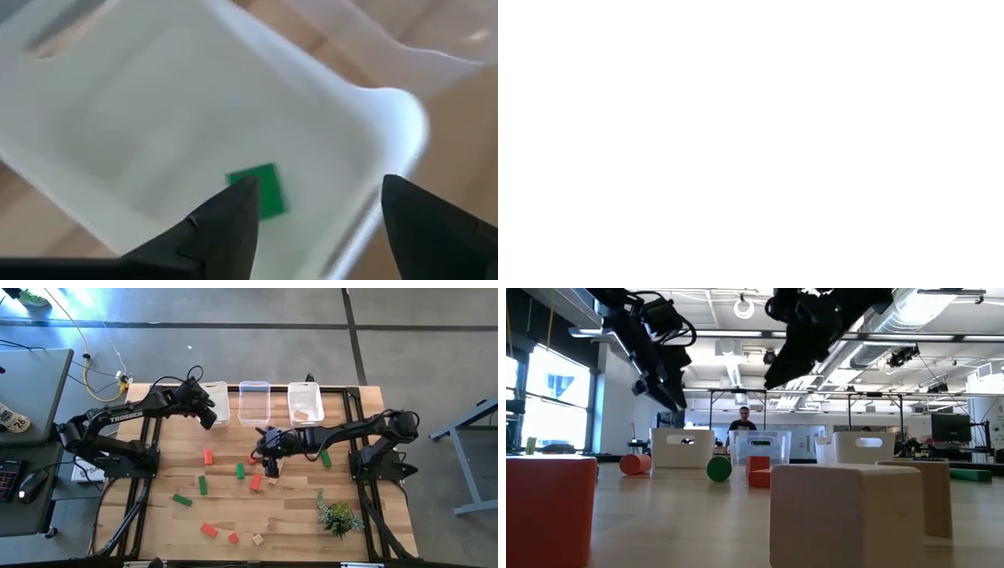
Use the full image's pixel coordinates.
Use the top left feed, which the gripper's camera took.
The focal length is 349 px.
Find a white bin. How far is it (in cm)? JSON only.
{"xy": [166, 129], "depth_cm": 23.8}
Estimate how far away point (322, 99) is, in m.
0.234
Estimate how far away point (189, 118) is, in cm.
24.2
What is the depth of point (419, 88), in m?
0.255
